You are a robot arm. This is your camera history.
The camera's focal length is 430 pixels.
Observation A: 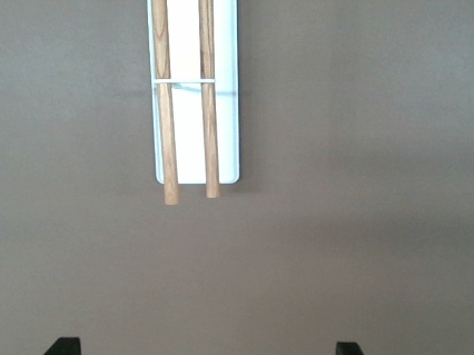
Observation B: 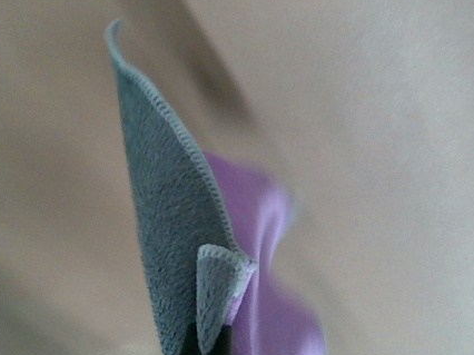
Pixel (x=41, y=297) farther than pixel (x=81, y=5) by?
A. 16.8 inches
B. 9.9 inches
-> B.
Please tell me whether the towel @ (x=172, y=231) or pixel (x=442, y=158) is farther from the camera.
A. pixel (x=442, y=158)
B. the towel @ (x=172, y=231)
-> A.
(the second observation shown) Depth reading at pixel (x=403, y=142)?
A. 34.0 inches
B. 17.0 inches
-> B.
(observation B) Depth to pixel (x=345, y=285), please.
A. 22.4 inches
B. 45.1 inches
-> A.
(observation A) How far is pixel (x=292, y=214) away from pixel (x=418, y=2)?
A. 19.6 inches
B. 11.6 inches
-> B.
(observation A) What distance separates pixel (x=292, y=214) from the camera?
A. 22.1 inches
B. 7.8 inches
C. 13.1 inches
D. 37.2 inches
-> A.
